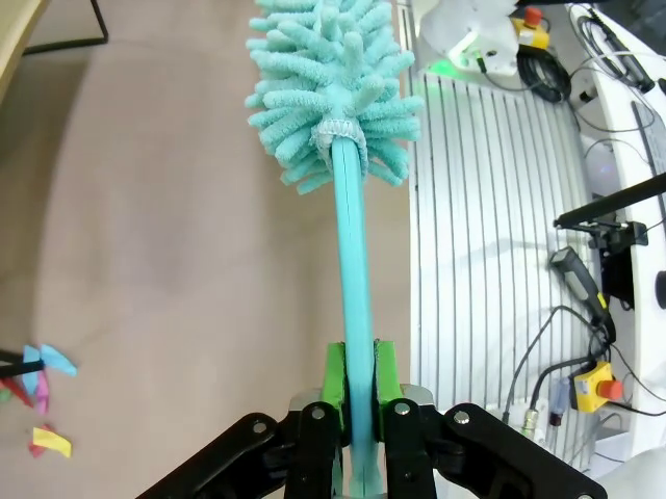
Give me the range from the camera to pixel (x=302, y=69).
It's 0.137 m away.
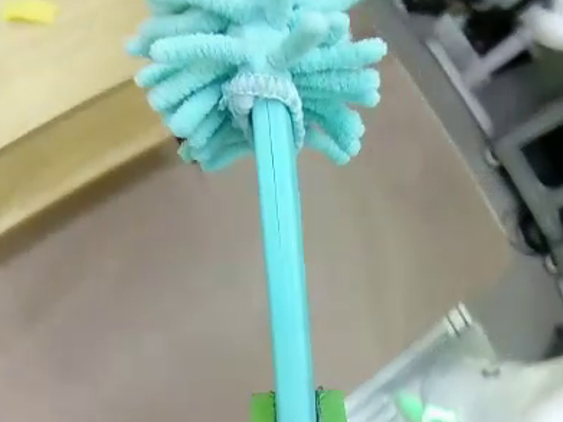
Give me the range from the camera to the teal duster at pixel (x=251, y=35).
It's 0.136 m away.
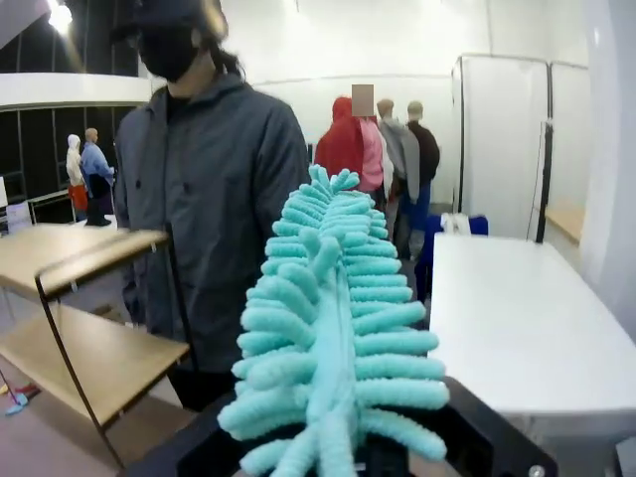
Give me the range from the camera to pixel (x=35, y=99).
It's 4.064 m away.
